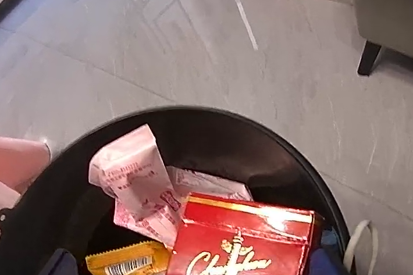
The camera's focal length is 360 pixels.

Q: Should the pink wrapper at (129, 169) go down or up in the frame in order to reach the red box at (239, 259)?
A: Down.
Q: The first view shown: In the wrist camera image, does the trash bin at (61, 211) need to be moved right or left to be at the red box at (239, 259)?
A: Right.
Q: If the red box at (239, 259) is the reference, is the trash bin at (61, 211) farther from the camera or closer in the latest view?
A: Farther.
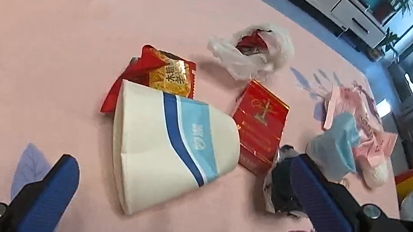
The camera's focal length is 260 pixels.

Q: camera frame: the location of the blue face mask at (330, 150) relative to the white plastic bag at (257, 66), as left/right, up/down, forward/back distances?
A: 8.0 cm to the right; 9.2 cm down; 3.0 cm back.
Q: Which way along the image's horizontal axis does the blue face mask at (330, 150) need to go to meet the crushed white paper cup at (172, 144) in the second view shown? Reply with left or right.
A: Left.
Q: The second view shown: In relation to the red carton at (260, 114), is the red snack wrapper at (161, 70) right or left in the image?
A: Left.
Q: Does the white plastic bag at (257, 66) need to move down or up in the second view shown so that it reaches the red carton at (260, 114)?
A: Down.
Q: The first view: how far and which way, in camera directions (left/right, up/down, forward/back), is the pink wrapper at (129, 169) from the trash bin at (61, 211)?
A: 5.9 cm to the right; 3.2 cm up; 4.0 cm back.
